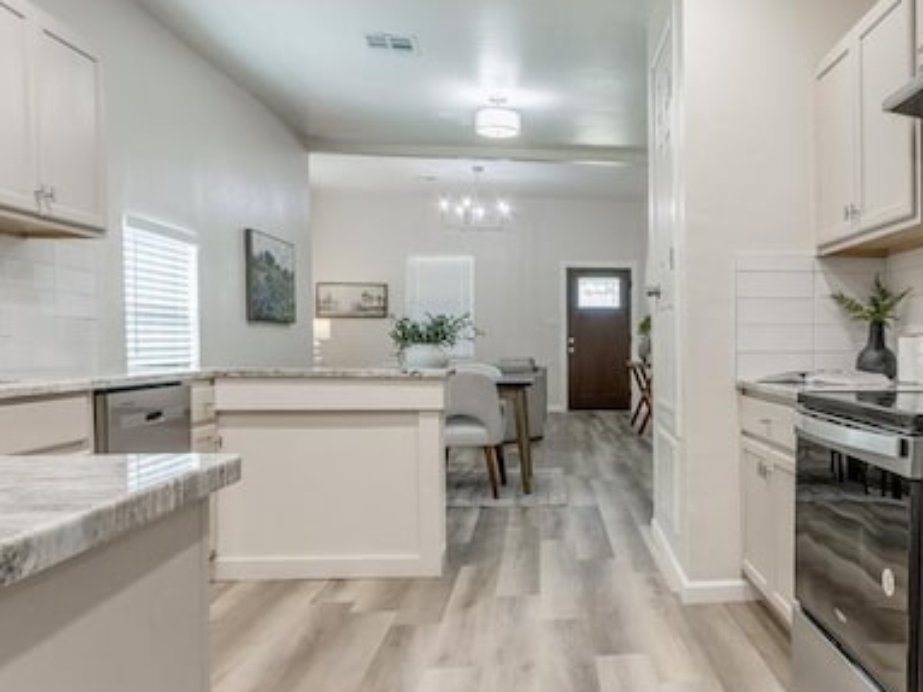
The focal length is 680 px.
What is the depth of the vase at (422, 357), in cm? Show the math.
Opposite edges: (400, 357), (450, 357)
True size ~ 28.3 cm
Apparent size = 450 - 400 = 50 px
Depth = focal length * true size / apparent size = 680 * 28.3 / 50 = 384.9 cm
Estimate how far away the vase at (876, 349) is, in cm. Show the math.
Opposite edges: (876, 319), (876, 374)
True size ~ 20.5 cm
Apparent size = 374 - 319 = 55 px
Depth = focal length * true size / apparent size = 680 * 20.5 / 55 = 253.5 cm
